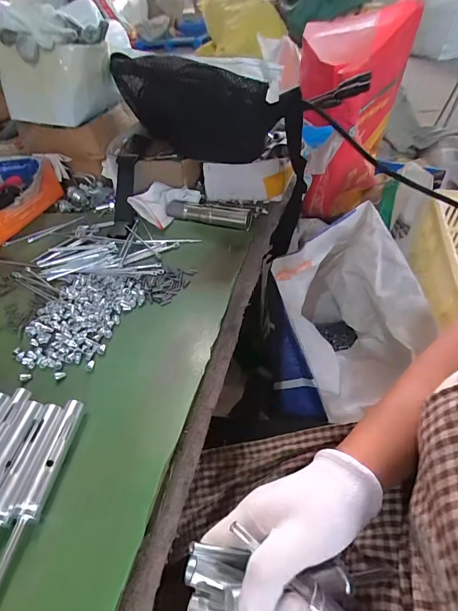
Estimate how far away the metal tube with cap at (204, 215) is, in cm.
48.9
